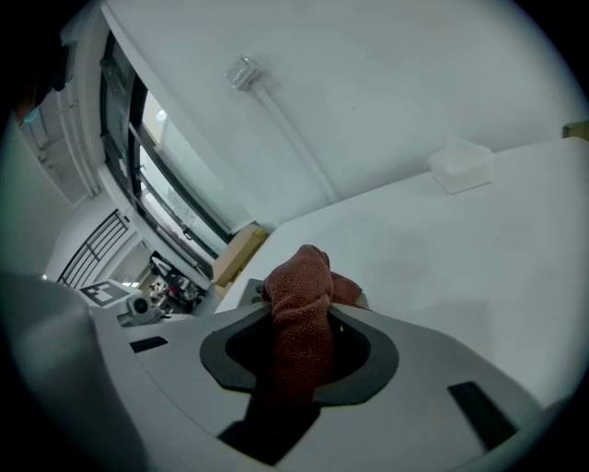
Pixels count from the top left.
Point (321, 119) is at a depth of 31.0cm.
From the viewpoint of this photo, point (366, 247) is 22.6cm away.
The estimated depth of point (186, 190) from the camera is 115.1cm.
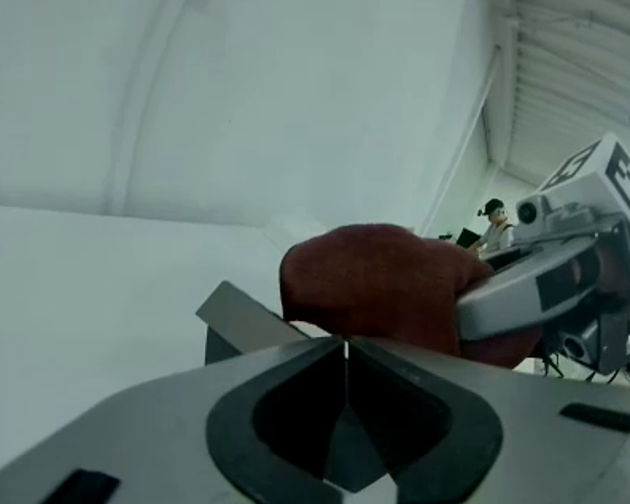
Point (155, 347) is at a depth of 20.9cm.
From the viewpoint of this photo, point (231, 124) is 45.2cm away.
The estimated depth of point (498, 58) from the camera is 131.7cm.
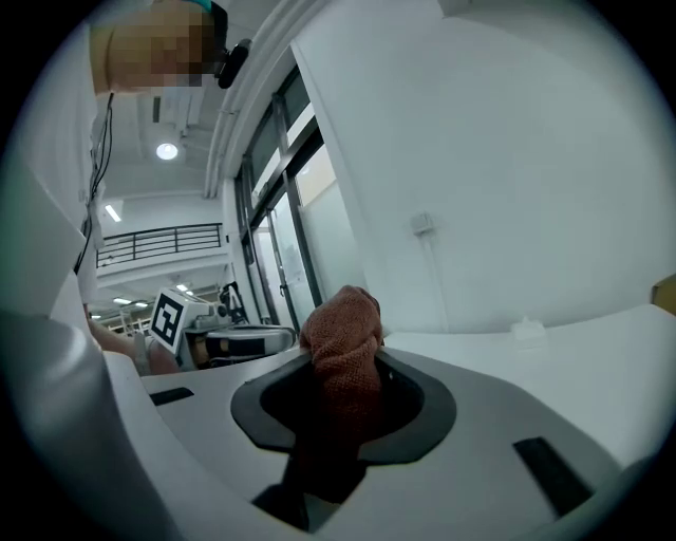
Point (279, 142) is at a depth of 191.3cm.
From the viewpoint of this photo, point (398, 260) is 75.5cm away.
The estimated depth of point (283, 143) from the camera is 186.0cm.
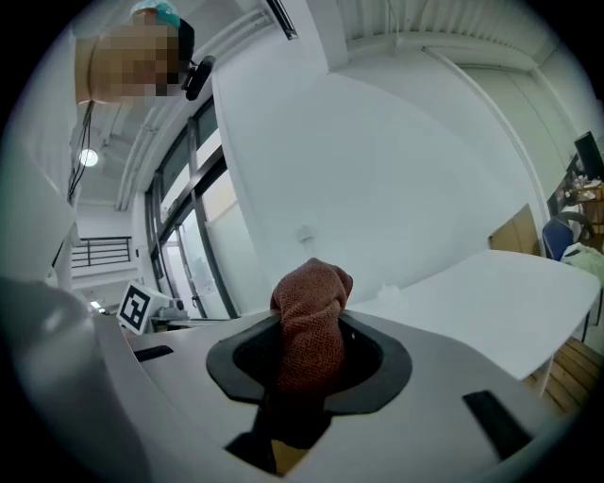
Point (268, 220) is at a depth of 96.3cm.
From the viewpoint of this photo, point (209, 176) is 161.6cm away.
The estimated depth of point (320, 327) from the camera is 7.8cm.
